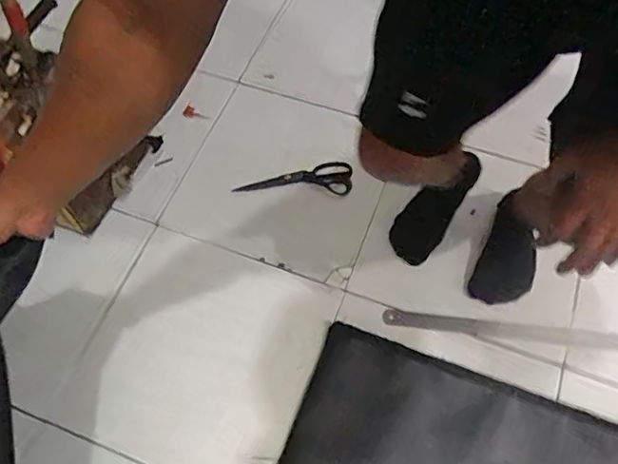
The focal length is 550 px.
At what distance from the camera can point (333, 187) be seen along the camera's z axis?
1.13m

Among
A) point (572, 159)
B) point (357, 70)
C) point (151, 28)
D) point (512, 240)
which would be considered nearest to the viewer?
point (151, 28)

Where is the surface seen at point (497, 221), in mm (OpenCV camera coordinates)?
(365, -21, 1070)

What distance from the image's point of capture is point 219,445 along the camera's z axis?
893 mm

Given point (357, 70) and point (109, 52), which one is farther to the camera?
point (357, 70)

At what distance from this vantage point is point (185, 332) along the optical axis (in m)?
0.99

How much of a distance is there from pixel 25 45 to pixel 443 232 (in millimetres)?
827

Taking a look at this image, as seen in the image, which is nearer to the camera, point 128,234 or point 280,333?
point 280,333

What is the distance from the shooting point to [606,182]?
53.7cm

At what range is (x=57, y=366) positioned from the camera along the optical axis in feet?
3.12

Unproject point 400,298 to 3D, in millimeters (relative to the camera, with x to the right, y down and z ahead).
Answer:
(171, 123, 1030)

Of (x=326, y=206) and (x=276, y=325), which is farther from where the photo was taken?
(x=326, y=206)

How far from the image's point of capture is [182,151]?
1.18m

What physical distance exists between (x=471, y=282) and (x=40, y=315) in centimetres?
76.6

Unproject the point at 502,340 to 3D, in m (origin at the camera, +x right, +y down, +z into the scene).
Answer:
(0.347, 0.195, 0.991)

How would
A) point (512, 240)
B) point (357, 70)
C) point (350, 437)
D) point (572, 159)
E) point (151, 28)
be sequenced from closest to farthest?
point (151, 28), point (572, 159), point (350, 437), point (512, 240), point (357, 70)

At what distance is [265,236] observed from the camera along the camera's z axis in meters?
1.10

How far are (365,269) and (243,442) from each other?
377 mm

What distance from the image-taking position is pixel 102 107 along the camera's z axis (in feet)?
1.44

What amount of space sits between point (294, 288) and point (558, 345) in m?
0.48

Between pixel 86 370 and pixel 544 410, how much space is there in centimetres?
79.6

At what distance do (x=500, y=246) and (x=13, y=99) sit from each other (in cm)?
91.9

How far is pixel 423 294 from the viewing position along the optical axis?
1.03 m
